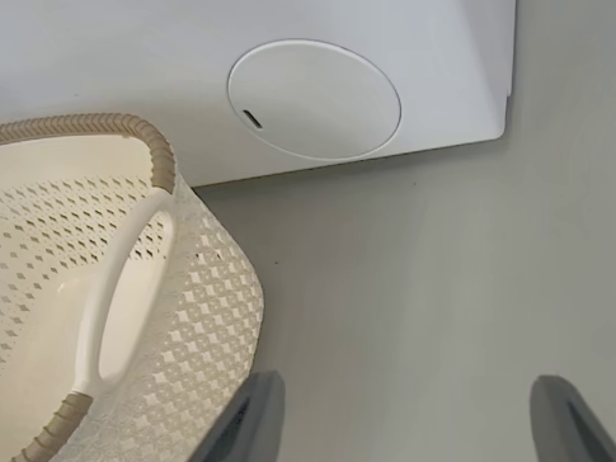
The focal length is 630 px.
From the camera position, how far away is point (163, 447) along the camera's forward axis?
0.338m

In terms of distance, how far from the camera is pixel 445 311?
0.361 metres

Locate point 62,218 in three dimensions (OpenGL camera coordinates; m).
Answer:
(-0.183, 0.008, -0.499)

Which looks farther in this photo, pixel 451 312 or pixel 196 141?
pixel 196 141

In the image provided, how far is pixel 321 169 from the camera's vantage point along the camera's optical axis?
1.547 ft

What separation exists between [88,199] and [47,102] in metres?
0.069

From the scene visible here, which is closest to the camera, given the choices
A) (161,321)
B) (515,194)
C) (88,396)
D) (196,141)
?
(88,396)

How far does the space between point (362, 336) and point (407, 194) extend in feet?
0.340

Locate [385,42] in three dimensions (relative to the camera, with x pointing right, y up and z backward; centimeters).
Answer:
(4.2, 9.9, -33.8)

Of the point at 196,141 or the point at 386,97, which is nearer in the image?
the point at 386,97

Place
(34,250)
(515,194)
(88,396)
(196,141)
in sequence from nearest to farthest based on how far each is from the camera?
1. (88,396)
2. (515,194)
3. (196,141)
4. (34,250)

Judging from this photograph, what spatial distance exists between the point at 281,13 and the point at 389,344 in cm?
19.2

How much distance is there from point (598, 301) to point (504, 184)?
10.1 cm

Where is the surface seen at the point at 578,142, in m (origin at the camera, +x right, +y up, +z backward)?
(0.168, 0.056, -0.377)

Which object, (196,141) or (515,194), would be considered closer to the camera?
(515,194)

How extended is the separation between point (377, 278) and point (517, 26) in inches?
8.54

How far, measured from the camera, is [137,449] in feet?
1.052

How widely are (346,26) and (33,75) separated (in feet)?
0.671

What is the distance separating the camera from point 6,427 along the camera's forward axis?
1.617 ft

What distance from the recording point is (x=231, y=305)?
15.13 inches

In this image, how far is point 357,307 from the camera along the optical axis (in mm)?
393

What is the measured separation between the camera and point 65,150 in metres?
0.420

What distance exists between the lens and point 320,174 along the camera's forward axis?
1.541 ft
